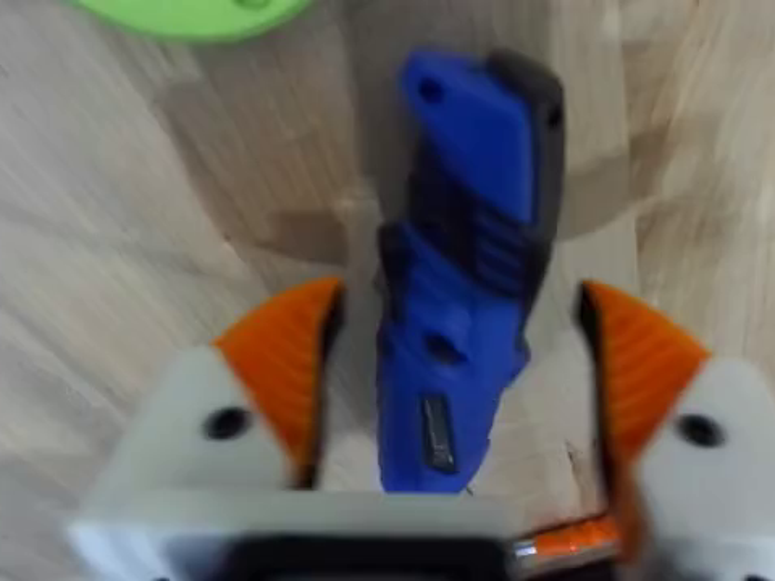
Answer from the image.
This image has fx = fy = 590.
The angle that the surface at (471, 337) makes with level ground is 15°.
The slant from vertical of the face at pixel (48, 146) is 90°.
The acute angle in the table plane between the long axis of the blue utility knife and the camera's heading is 6°.
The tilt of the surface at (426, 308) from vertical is 51°.
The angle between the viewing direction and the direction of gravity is 41°.
